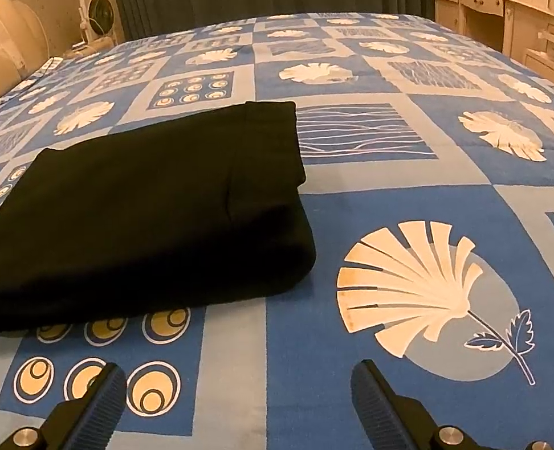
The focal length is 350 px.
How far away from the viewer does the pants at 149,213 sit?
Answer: 20.6 cm
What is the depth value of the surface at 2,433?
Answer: 14.0 cm
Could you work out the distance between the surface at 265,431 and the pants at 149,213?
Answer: 14.3 cm
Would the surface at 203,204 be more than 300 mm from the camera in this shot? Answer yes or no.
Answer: No
